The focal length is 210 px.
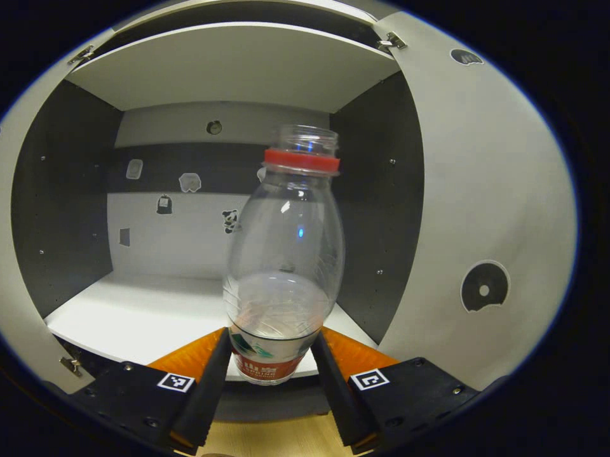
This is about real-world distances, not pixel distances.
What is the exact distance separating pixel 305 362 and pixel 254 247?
0.663 feet

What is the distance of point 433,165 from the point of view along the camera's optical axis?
15.8cm

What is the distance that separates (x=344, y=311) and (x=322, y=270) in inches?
11.11

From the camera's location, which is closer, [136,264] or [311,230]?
[311,230]

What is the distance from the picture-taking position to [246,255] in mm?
82

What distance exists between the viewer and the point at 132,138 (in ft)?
0.917

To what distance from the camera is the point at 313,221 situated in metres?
0.081

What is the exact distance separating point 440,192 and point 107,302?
0.484 meters

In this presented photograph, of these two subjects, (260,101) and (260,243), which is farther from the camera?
(260,101)

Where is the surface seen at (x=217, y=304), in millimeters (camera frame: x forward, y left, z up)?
(298, 144, -148)

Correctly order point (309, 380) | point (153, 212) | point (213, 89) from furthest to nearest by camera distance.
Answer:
point (153, 212) → point (213, 89) → point (309, 380)

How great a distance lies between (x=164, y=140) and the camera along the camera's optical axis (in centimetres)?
31.0

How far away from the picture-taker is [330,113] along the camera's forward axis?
402 millimetres

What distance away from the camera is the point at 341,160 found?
0.366 meters

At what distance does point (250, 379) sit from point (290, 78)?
0.458 metres

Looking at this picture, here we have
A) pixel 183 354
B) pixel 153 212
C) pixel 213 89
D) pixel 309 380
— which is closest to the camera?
pixel 183 354

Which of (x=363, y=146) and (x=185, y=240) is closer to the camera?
(x=363, y=146)

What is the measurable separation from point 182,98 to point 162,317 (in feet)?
1.575

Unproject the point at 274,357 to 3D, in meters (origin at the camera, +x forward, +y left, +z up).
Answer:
(0.094, 0.014, -0.084)

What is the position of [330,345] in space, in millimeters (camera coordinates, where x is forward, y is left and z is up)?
(106, -19, -81)

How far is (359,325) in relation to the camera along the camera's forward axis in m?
0.274

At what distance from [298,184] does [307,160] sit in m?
0.011

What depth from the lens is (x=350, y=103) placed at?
319 mm
